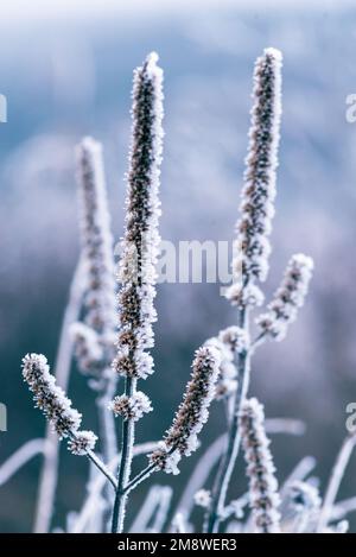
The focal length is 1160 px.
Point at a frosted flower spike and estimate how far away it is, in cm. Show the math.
Pixel: (260, 468)
Endpoints: (249, 399), (269, 532)
Size in pixels = √((269 - 249)² + (532 - 399)²) = 134 px
Real size ≈ 4.2 cm
Depth = focal length · real size / size in pixels = 1160 · 4.2 / 134 = 36.4 cm
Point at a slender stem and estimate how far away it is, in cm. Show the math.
Pixel: (62, 381)
Endpoints: (40, 531), (81, 258)
Size in pixels = √((81 - 40)² + (531 - 258)²) = 276 px
Real size ≈ 11.1 cm
Depth = focal length · real size / size in pixels = 1160 · 11.1 / 276 = 46.7 cm
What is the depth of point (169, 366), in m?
0.666
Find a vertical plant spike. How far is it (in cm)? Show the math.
Pixel: (252, 245)
Endpoints: (216, 530), (273, 49)
Size in pixels = √((273 - 216)² + (530 - 49)²) = 484 px
Real size ≈ 14.5 cm
Depth = focal length · real size / size in pixels = 1160 · 14.5 / 484 = 34.8 cm
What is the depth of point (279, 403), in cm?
70.7
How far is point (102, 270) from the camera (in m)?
0.398
